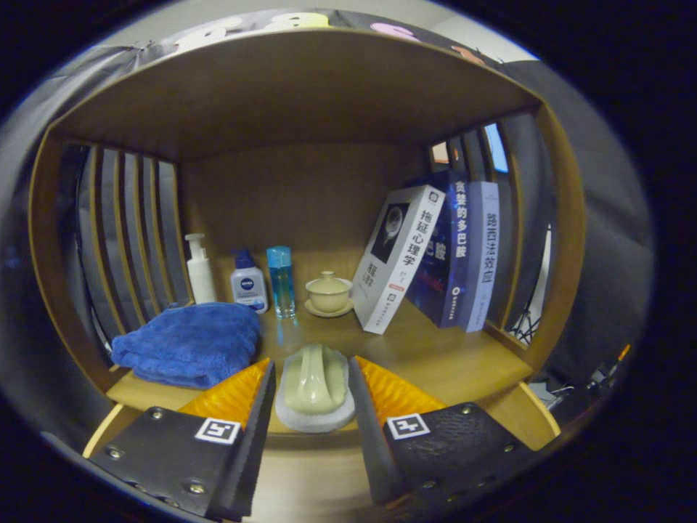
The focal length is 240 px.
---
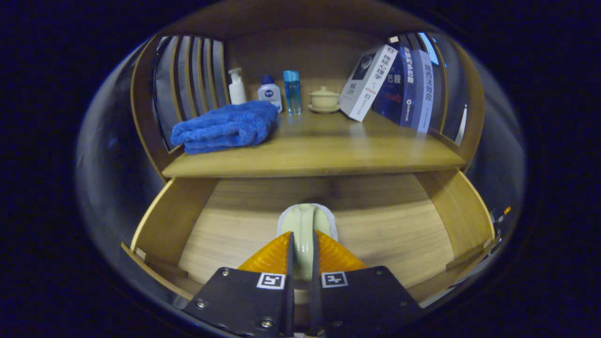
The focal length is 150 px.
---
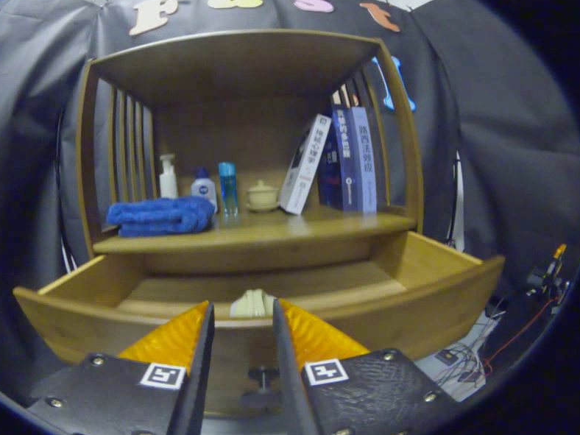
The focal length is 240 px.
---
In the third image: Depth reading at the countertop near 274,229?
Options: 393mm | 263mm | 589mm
393mm

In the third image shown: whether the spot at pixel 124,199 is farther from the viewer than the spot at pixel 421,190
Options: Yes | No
Yes

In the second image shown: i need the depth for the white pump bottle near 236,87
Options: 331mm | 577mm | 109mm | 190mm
331mm

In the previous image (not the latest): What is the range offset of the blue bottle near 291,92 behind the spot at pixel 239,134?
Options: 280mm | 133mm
133mm

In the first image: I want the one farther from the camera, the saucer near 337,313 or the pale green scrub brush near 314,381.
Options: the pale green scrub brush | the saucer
the saucer

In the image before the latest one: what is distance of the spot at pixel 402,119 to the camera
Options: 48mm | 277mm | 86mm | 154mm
277mm

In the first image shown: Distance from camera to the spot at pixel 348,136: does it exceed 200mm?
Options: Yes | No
Yes

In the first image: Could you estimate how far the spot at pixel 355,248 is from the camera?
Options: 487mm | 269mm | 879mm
487mm

